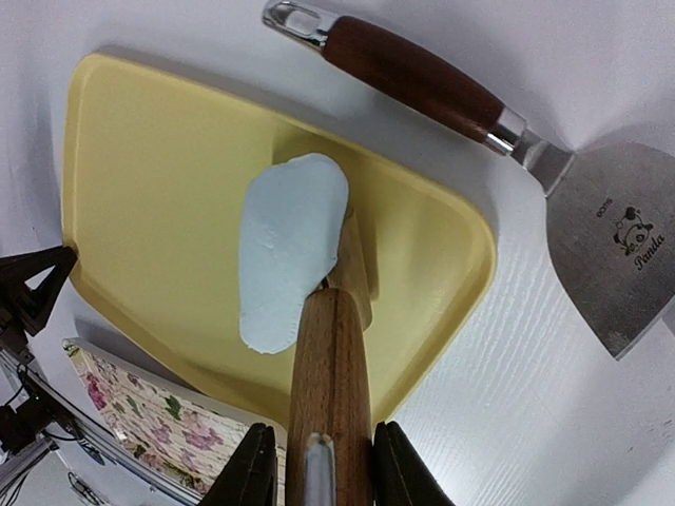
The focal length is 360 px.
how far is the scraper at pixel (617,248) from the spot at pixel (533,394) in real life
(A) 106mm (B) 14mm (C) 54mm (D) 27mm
(A)
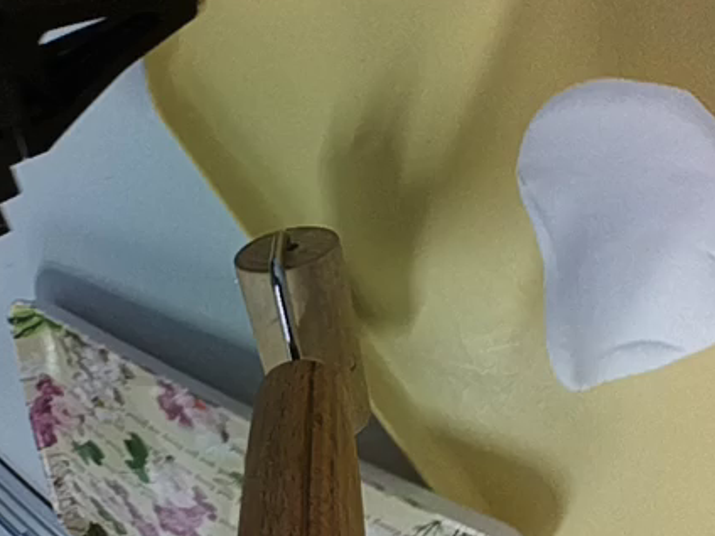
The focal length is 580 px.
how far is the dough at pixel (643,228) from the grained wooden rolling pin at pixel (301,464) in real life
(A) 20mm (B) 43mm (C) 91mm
(C)
